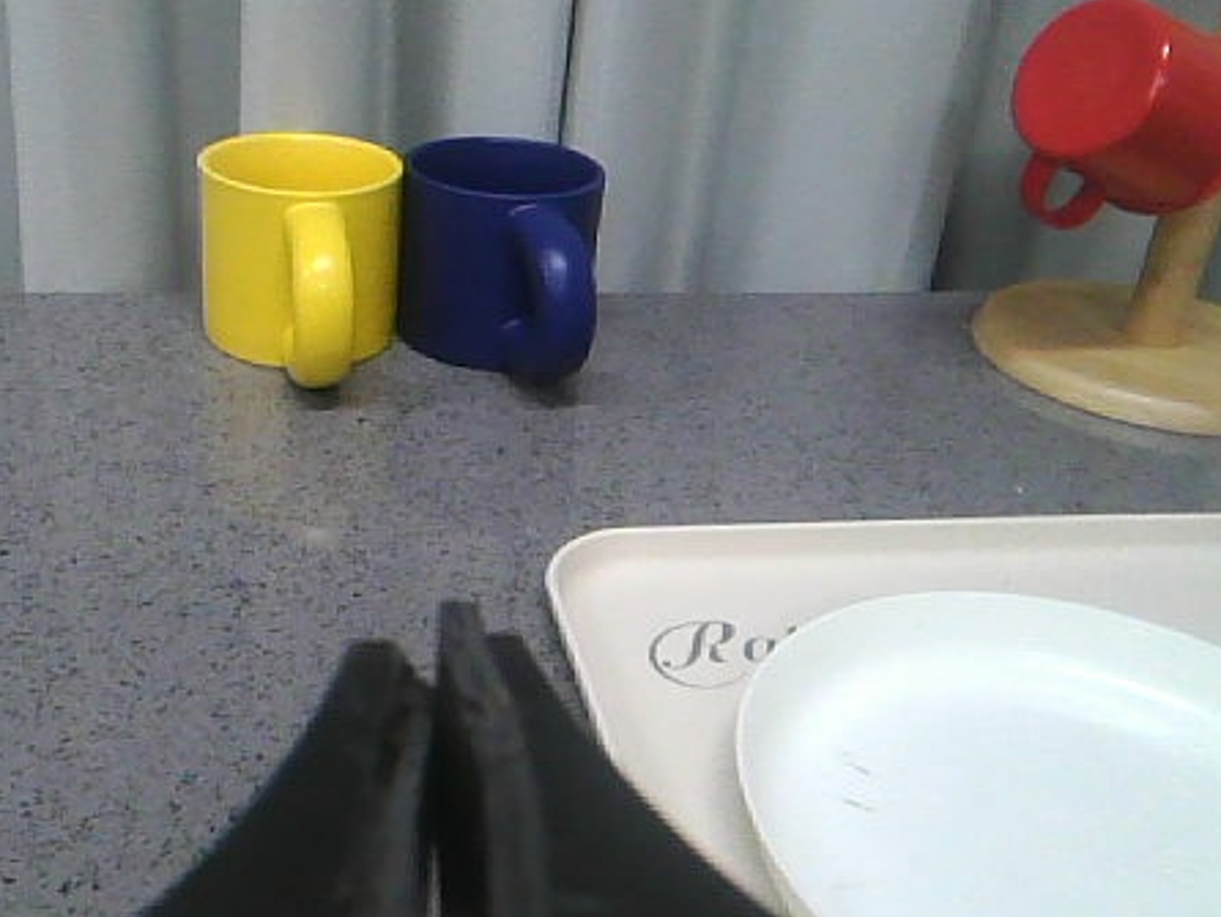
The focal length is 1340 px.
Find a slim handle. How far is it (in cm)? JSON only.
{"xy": [321, 338], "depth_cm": 52.8}
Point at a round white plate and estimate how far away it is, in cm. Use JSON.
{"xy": [1025, 803], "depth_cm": 35.9}
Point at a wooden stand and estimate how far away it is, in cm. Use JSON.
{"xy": [1148, 357], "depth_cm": 60.5}
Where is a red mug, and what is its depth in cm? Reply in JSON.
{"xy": [1148, 105], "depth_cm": 50.0}
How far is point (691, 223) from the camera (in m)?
0.68
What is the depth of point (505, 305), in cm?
57.4
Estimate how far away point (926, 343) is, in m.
0.64
